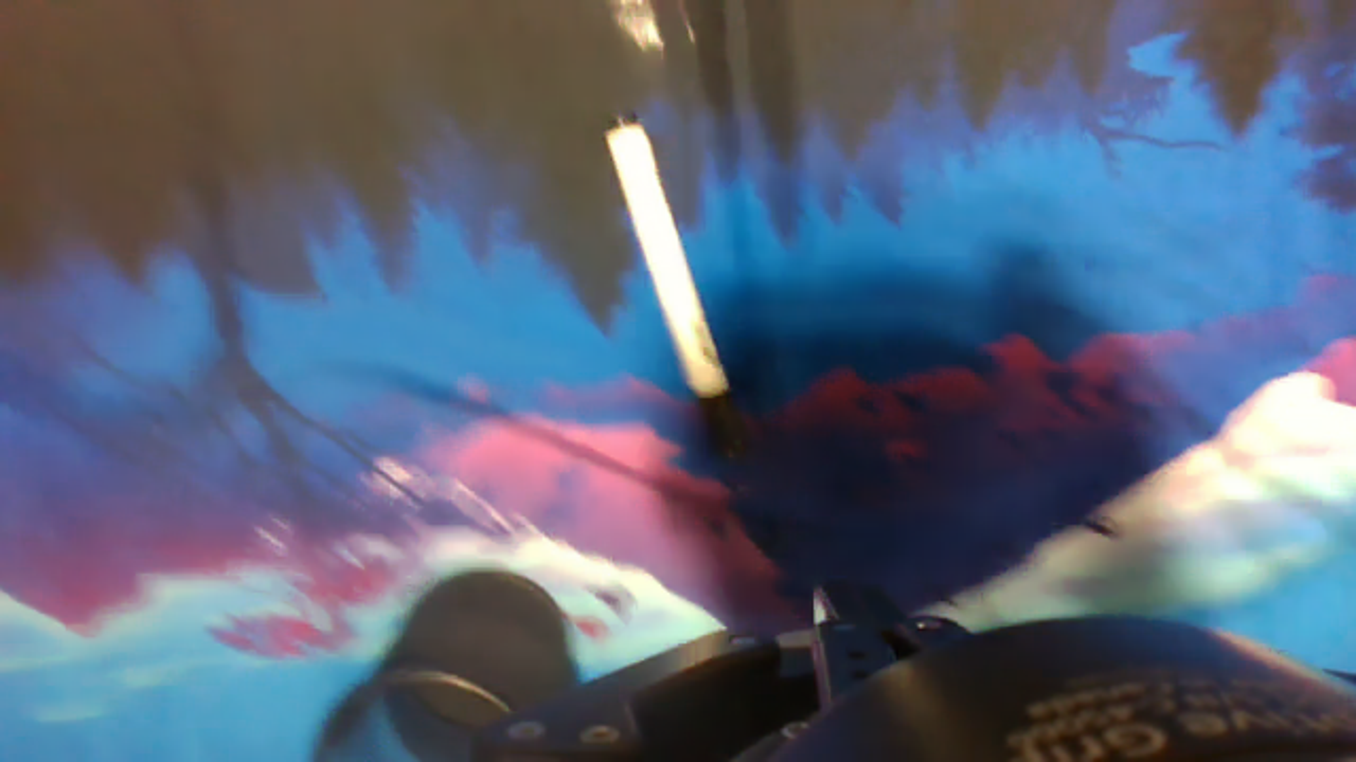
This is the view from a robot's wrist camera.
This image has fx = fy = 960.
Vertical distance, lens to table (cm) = 40.8
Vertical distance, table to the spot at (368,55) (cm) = 0.0
